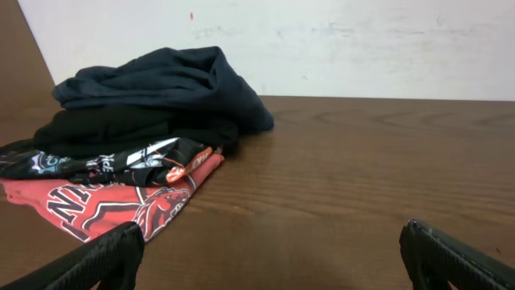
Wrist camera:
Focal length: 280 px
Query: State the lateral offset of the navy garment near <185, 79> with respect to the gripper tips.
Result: 0.104 metres left.
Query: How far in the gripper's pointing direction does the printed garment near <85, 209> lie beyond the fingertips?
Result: 0.155 metres.
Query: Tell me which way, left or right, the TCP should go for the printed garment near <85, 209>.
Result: Left.
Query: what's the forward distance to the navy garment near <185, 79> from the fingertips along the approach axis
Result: 0.251 metres.
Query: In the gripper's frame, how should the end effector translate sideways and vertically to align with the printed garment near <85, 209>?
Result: 0.198 metres left, 0.123 metres down.
